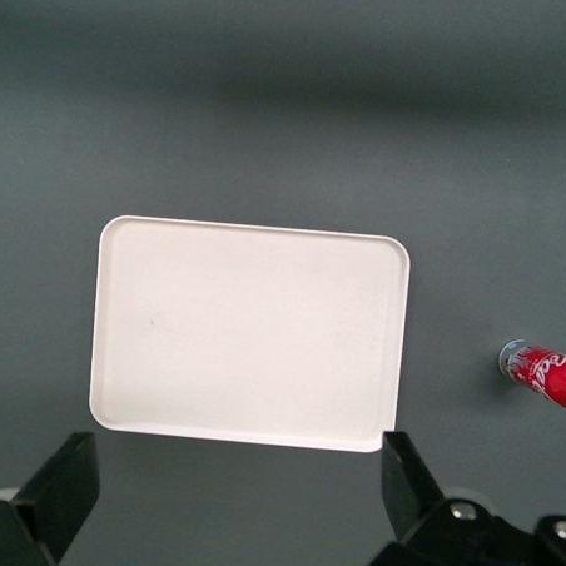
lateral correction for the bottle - Right
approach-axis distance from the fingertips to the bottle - 0.304m
